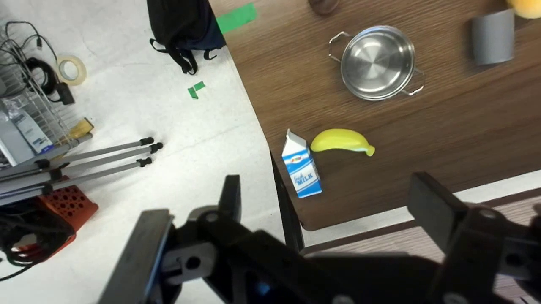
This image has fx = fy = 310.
Prompt: Could you tell me whether the milk carton would fit into a gap 80 mm wide? Answer in JSON.
Response: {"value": true}

Prompt: What's the overall length of the milk carton in millimetres? Answer in JSON.
Response: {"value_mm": 109}

